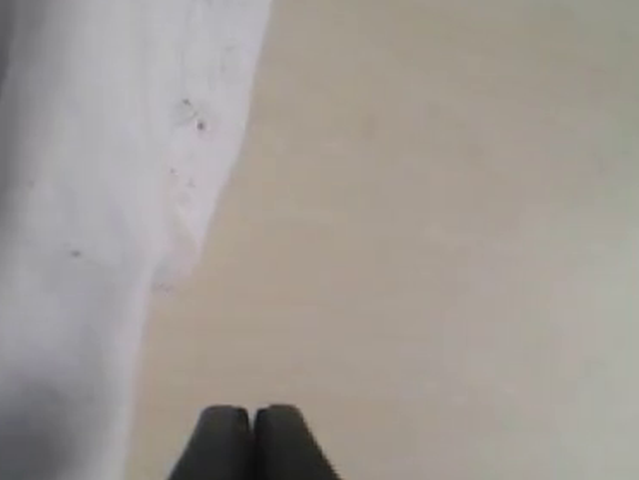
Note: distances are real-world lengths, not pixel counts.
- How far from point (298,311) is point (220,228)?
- 2.4 cm
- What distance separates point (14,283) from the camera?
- 15.0 cm
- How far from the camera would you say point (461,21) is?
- 20.7 cm
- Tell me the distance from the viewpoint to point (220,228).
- 17.5 cm
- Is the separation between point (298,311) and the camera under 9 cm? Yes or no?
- no
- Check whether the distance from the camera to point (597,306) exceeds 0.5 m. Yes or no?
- no
